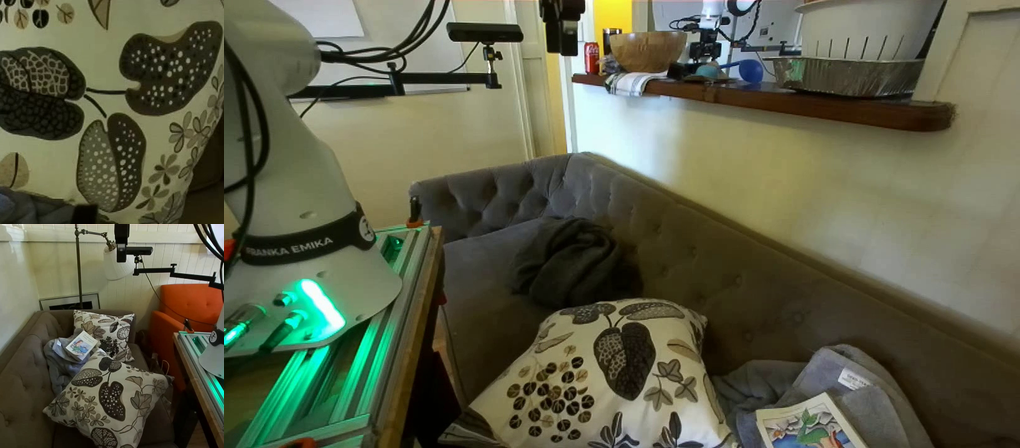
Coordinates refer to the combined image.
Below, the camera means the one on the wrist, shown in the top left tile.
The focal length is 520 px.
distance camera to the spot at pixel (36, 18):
603 mm
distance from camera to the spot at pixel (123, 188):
665 mm
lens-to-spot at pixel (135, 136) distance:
645 mm
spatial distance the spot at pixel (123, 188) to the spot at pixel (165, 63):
167 mm
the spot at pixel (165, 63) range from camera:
642 mm
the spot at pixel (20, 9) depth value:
610 mm
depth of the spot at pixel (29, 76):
607 mm
